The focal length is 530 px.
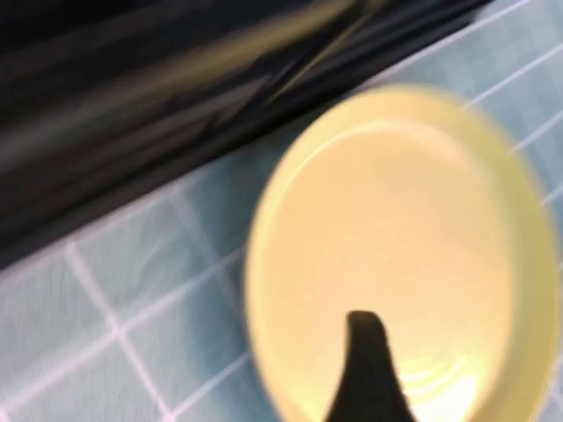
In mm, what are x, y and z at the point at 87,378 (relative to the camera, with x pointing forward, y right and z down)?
(233, -85, 70)

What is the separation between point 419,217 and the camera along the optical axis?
0.323 meters

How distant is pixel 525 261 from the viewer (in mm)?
344

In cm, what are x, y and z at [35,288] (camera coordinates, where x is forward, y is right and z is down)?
(23.0, -10.6, 3.1)

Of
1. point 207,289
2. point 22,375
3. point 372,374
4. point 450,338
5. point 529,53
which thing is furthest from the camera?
point 529,53

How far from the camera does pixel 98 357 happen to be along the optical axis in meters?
0.236

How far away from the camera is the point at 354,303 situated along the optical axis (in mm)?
293

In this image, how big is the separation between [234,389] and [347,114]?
0.498 feet

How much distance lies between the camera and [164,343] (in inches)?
9.87

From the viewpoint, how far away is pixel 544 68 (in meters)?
0.428

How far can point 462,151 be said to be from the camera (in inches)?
13.04

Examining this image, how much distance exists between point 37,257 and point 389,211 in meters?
0.187

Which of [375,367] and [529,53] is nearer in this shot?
[375,367]

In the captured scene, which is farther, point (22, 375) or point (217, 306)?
point (217, 306)

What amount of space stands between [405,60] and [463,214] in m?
0.108

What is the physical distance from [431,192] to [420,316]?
7.6 centimetres

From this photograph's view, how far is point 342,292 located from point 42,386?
15.1 centimetres

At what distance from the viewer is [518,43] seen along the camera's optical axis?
41.8 cm

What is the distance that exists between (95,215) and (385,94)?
16.1cm

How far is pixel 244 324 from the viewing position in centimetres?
27.2

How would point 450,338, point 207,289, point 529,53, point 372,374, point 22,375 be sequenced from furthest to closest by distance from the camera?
point 529,53
point 450,338
point 207,289
point 22,375
point 372,374

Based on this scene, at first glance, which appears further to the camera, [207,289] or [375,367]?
[207,289]

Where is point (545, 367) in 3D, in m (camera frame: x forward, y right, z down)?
(0.318, 0.154, 0.089)
